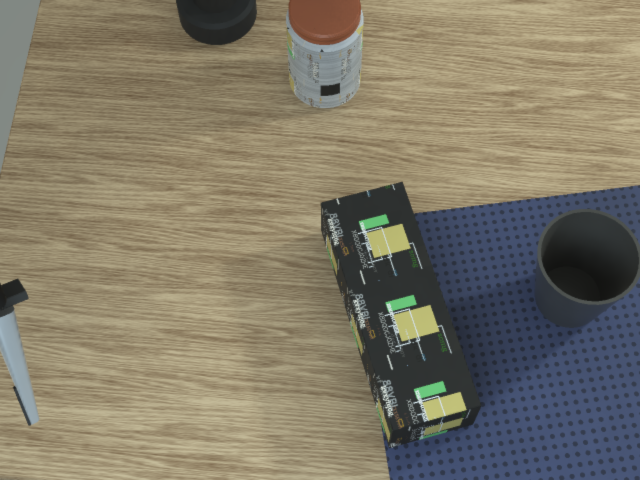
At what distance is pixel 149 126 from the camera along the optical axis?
109.4 centimetres

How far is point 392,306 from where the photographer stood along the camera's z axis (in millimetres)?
947

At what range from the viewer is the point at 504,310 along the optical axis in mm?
1010

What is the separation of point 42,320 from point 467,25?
0.513 meters

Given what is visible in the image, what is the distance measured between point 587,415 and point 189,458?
346 mm

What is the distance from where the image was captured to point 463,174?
3.509 ft

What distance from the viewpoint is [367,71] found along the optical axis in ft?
3.669

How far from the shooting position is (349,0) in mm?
1004

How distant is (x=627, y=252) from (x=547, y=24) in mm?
300

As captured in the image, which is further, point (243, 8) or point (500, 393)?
point (243, 8)

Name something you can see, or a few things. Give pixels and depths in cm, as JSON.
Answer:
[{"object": "box", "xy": [398, 315], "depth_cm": 94.4}]

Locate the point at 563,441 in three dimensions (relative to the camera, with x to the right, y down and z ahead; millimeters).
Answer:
(209, 173, 960)

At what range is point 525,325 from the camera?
1004mm

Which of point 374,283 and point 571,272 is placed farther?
point 571,272

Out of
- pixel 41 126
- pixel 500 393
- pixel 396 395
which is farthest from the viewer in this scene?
pixel 41 126

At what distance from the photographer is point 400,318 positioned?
0.943 meters

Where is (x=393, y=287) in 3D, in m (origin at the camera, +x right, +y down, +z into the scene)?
(0.063, 0.041, 0.954)

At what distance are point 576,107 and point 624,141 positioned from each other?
5.8 cm
